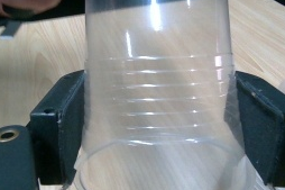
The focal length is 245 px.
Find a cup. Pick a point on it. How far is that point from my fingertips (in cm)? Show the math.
Where the fingertips would meet: at (153, 91), depth ≈ 11.2 cm
Cup: at (160, 82), depth ≈ 8.6 cm
Forward = object depth - fingertip depth = 8.6 - 11.2 = -2.6 cm
Right of the fingertips ≈ 0.1 cm
Down from the fingertips ≈ -0.5 cm
Distance = sqrt(forward^2 + right^2 + down^2) = sqrt((-2.6)^2 + 0.1^2 + (-0.5)^2) = 2.6 cm
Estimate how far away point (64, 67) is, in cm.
32.9
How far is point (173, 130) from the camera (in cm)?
8.5
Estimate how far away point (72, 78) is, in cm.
9.9
